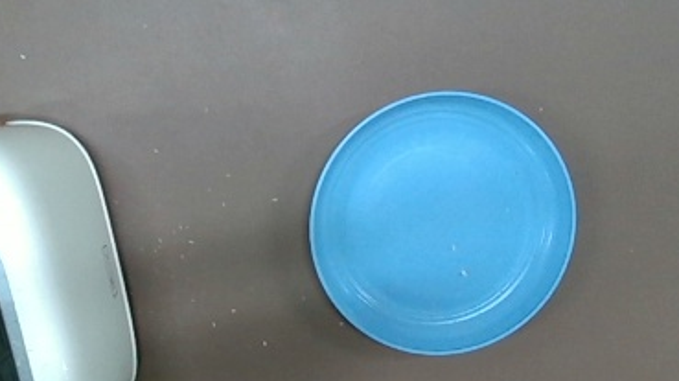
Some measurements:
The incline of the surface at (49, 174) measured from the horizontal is 89 deg.
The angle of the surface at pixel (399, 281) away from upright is 88 deg.
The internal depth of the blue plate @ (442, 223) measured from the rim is 0.6 inches.
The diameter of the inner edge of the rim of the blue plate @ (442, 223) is 7.4 inches.
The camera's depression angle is 81 deg.
